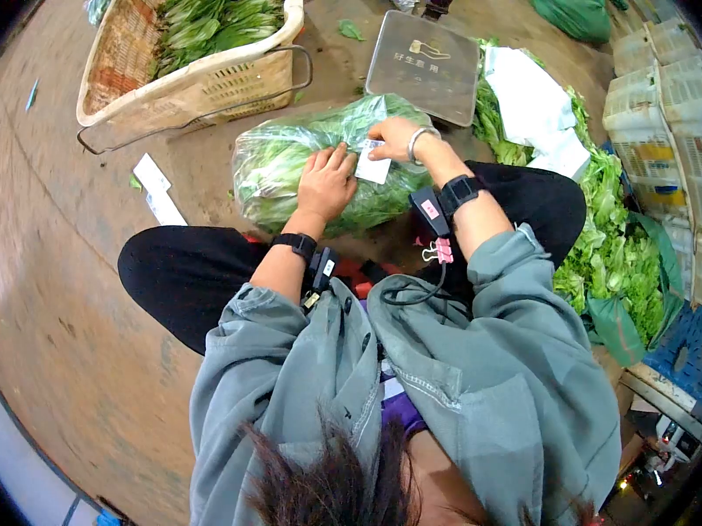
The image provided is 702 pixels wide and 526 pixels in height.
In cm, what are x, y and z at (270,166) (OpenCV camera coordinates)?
(-13.8, -16.4, 42.2)

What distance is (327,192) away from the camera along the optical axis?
41.1cm

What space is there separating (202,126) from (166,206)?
24.5 cm

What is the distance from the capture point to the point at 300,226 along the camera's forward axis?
385 mm

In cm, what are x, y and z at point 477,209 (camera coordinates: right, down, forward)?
(15.7, -6.7, 30.5)

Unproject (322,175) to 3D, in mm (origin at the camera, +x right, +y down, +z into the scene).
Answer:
(-45, -137, 406)

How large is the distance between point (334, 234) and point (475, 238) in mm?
254

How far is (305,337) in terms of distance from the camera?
25.9 centimetres

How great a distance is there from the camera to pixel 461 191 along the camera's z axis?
31.3 cm

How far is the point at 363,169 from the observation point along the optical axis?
0.431 m

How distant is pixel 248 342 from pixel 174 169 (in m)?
0.640

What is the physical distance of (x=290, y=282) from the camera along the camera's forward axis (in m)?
0.347

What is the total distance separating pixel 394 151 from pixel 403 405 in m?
0.321

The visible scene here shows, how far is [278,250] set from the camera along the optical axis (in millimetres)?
355

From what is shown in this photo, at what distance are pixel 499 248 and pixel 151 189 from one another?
0.848 metres

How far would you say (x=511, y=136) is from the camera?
66.0 centimetres

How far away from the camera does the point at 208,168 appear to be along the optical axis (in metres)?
0.632
